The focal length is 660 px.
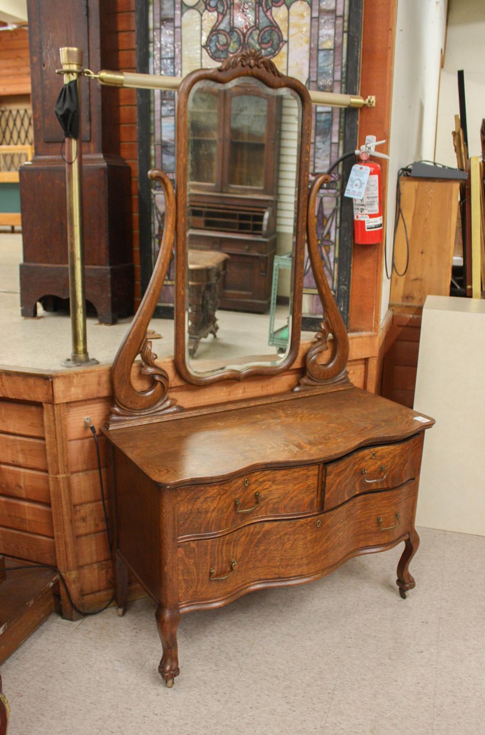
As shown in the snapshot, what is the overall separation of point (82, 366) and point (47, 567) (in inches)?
29.9

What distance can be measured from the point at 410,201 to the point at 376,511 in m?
1.63

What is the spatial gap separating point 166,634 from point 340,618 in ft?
2.42

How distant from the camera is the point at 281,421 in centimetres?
234

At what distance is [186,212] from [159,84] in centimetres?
42

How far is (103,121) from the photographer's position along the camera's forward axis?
2.91 metres

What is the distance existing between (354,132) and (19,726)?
2.33 meters

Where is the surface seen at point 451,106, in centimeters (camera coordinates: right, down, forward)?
(218, -272, 685)

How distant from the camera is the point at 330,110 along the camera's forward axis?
2.57 metres

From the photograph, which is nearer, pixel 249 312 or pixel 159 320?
pixel 249 312

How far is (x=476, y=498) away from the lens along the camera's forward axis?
299 cm

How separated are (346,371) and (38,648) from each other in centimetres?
154

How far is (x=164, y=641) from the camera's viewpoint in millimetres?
2027

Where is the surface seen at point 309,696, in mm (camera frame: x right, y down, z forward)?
(209, 1027, 2049)

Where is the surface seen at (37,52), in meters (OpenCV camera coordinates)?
(-0.89, -1.38, 2.87)

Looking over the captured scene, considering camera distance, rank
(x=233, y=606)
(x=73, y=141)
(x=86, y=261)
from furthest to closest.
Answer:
(x=86, y=261) > (x=233, y=606) > (x=73, y=141)

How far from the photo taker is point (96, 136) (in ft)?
9.59

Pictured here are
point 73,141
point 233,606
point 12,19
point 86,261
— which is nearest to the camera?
point 73,141

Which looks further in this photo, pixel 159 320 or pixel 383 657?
pixel 159 320

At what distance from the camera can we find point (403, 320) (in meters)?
3.37

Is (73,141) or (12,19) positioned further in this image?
(12,19)

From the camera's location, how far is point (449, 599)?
2555 mm

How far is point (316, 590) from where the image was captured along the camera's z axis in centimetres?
261
